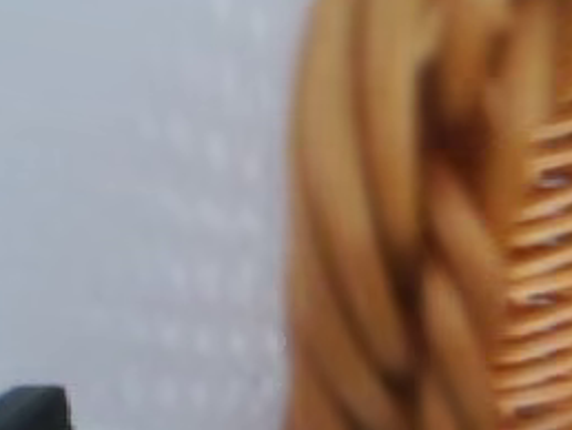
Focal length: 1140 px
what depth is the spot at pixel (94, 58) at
The spot at pixel (94, 58) sits about 16.4 cm away.
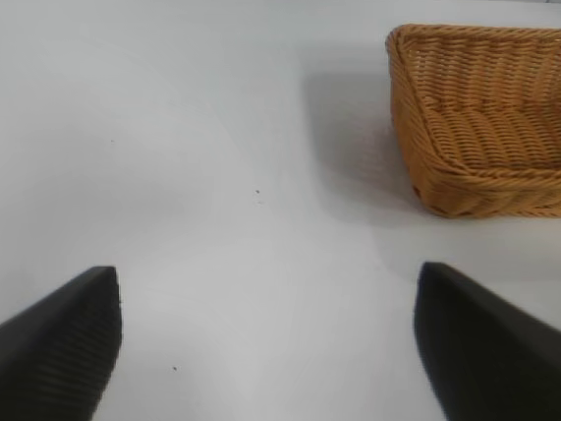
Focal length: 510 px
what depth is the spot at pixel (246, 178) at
The spot at pixel (246, 178) sits about 46.3 cm away.
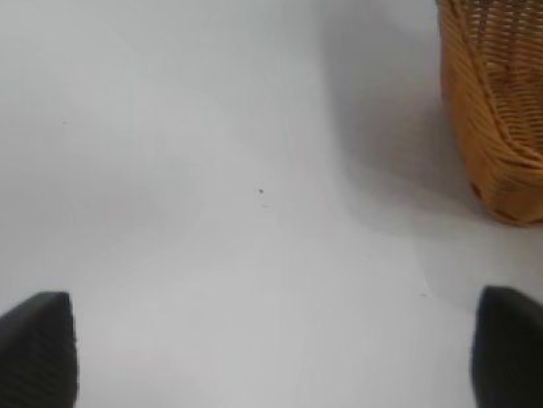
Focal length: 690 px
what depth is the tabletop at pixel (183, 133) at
The tabletop at pixel (183, 133) sits about 48.3 cm away.
